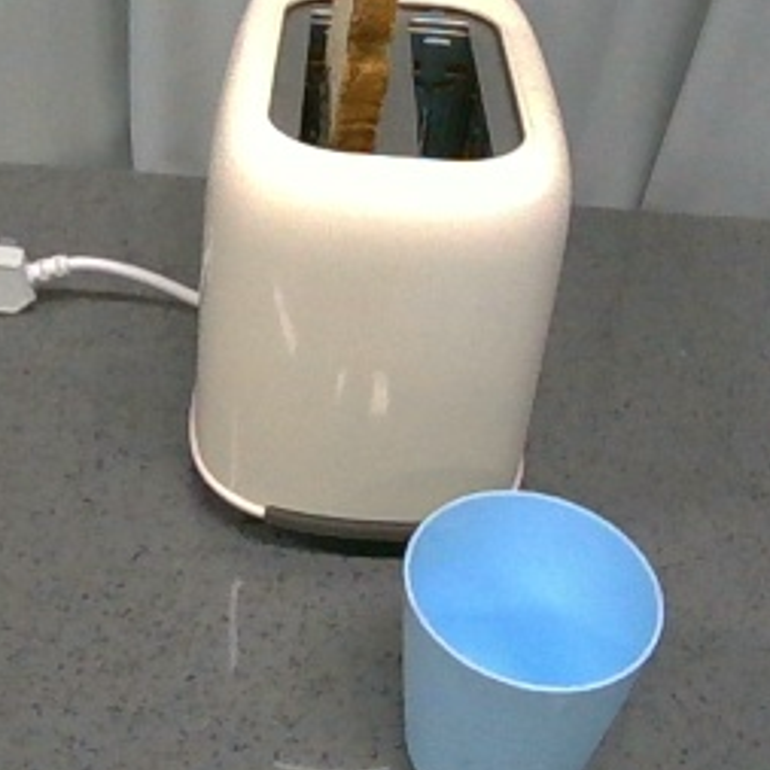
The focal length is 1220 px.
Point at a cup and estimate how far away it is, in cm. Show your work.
Pixel: (534, 610)
Edges: (406, 655), (649, 655)
Size in pixels = 649 - 406 = 243 px
Actual size ≈ 7.3 cm
Depth = focal length · actual size / size in pixels = 1220 · 7.3 / 243 = 36.7 cm
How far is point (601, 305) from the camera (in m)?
0.644
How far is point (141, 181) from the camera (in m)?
0.731
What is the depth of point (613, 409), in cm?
57.3
